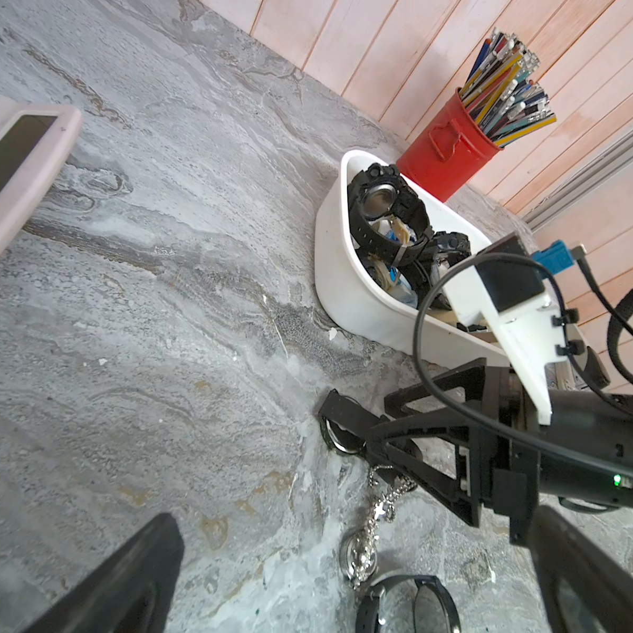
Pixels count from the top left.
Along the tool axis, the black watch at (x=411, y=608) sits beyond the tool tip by 2.6in.
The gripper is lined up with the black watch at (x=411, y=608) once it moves 1.4in to the right and 6.7in down.
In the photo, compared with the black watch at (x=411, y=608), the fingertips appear higher.
